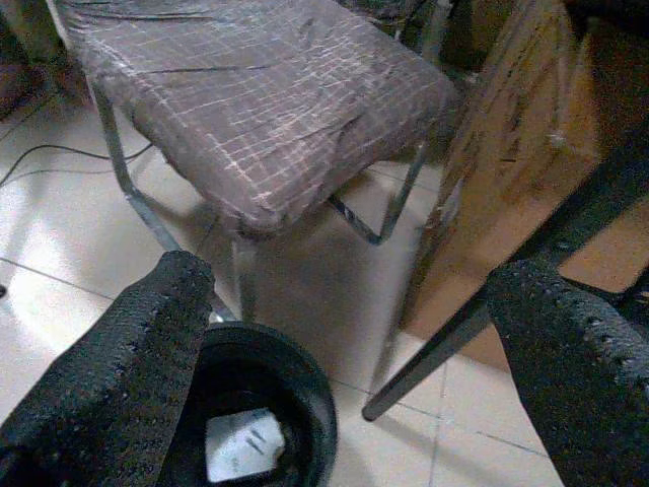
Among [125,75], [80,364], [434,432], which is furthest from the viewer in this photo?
[434,432]

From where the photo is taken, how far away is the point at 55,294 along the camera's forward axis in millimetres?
765

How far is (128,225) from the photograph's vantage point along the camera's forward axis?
0.853 meters

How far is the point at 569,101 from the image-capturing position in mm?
413

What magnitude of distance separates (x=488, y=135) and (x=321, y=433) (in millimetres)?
526

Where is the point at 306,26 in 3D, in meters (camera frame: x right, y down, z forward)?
(-0.024, -0.322, 0.620)

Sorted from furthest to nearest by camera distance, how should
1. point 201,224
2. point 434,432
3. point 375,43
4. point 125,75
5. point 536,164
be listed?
point 201,224
point 434,432
point 375,43
point 125,75
point 536,164

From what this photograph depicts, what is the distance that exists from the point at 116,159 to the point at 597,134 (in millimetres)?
782

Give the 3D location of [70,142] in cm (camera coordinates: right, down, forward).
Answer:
(-57.9, -22.4, 94.2)

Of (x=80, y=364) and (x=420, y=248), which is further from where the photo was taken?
(x=420, y=248)

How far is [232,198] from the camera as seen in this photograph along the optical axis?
17.05 inches

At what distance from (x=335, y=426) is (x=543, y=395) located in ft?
1.422

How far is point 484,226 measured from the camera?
1.709 ft

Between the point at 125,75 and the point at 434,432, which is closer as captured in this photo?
the point at 125,75

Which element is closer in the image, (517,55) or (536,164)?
(536,164)

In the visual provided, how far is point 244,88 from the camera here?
51.4 cm

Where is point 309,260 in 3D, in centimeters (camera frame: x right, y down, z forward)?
(-2.8, 4.3, 87.7)

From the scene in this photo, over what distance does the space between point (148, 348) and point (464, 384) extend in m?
0.807

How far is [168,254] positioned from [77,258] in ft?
2.762

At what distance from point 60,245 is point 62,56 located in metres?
0.452

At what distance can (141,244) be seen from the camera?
836 millimetres

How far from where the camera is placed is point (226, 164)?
0.441 meters

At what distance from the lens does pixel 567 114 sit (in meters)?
0.408
